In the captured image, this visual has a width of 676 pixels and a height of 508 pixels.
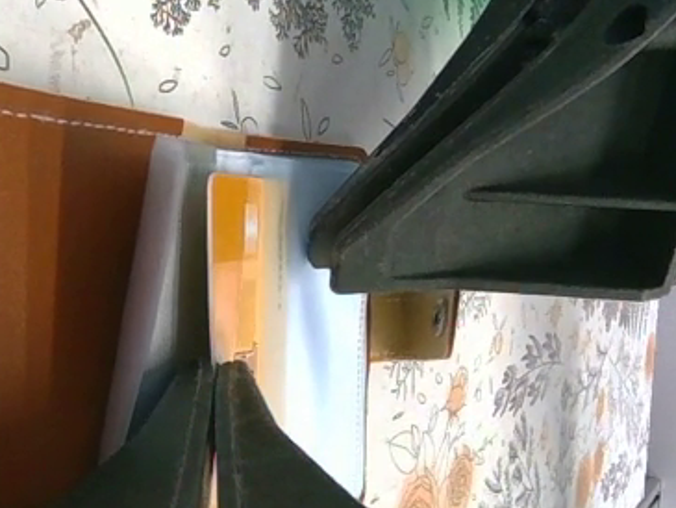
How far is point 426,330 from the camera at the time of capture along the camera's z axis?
0.800ft

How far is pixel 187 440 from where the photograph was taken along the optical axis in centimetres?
10.0

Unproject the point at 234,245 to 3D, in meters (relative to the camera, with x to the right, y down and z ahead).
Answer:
(-0.021, -0.002, 0.154)

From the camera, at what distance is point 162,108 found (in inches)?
6.26

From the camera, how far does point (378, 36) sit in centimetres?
24.0

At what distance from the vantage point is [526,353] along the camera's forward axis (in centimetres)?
39.2

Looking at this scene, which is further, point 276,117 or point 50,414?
point 276,117

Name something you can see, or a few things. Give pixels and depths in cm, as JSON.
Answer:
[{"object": "gold-tan card", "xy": [249, 240], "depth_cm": 16.1}, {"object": "light blue card", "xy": [325, 360], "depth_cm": 20.1}, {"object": "grey card", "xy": [152, 286], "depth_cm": 13.5}]

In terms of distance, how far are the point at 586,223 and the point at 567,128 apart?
29 mm

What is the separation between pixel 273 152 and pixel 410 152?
0.106 feet

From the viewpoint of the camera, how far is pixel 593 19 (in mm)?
168

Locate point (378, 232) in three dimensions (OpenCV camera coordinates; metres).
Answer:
(0.008, -0.005, 0.178)

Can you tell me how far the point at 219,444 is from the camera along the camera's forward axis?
0.102 metres

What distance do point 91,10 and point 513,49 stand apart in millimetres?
93

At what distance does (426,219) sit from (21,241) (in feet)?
0.297

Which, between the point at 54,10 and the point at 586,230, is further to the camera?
the point at 586,230

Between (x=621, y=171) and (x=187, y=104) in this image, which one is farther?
(x=621, y=171)

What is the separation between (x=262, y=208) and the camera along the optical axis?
16.6 cm
